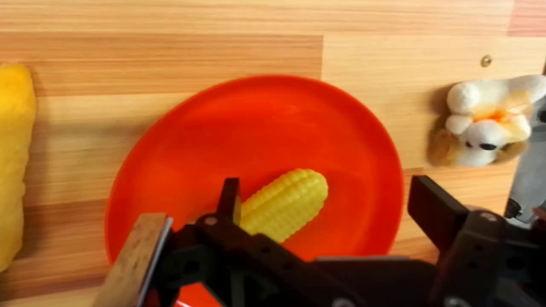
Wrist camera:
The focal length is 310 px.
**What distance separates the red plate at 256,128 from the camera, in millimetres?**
196

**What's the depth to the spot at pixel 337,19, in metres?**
0.191

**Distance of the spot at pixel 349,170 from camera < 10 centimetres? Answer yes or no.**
no

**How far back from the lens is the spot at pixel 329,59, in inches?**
7.8

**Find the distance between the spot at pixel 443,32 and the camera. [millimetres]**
211

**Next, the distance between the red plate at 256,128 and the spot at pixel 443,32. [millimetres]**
143

